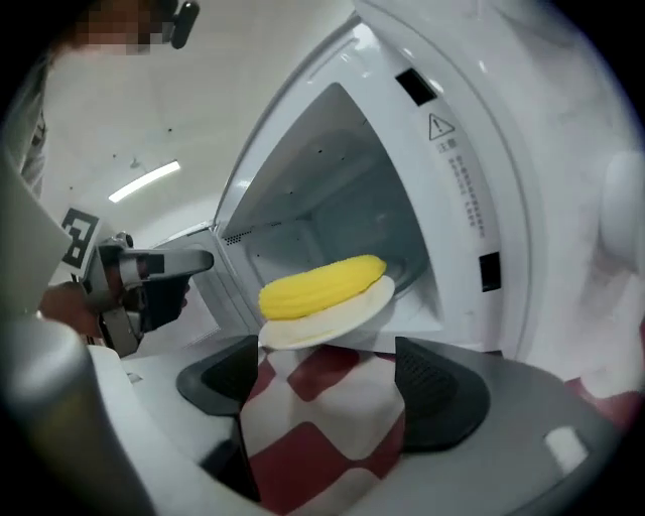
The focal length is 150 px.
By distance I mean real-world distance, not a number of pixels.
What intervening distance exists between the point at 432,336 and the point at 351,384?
3.55 inches

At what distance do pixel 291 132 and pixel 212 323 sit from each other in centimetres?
29.4

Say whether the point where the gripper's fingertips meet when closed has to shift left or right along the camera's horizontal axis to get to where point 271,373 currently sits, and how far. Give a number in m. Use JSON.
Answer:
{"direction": "left", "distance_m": 0.067}

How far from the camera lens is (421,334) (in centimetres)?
9.8

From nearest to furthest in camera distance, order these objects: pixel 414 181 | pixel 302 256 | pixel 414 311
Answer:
pixel 414 181, pixel 414 311, pixel 302 256

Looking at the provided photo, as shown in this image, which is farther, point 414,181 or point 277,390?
point 277,390

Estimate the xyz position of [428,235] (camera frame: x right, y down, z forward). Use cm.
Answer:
(5.8, -1.5, 7.3)

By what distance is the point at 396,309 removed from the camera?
0.136 metres

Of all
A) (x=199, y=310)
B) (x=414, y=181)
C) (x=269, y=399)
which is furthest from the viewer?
(x=199, y=310)

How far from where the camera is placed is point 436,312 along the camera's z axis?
3.88 inches

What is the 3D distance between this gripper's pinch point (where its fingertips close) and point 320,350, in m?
0.113

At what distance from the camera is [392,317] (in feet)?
0.427

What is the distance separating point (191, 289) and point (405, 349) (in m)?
0.303

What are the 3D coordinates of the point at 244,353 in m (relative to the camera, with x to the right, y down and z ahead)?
(-0.039, 0.045, 0.064)

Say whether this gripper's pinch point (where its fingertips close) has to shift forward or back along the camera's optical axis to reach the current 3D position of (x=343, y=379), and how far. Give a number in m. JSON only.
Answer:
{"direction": "forward", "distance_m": 0.028}

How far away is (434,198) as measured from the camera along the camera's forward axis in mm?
63

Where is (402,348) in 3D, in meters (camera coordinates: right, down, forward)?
(0.042, 0.045, 0.069)

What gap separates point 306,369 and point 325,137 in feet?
0.841

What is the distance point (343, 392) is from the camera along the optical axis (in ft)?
0.390

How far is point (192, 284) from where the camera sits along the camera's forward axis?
0.213 metres

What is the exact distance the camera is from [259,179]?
14.4 centimetres

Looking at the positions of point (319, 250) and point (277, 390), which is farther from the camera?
point (319, 250)

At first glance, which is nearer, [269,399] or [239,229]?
[269,399]

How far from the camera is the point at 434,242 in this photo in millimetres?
72

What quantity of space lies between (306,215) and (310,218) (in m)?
0.017

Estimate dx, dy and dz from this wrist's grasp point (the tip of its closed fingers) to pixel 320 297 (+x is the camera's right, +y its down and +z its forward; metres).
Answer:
(0.005, -0.021, 0.026)

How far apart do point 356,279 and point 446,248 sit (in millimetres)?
84
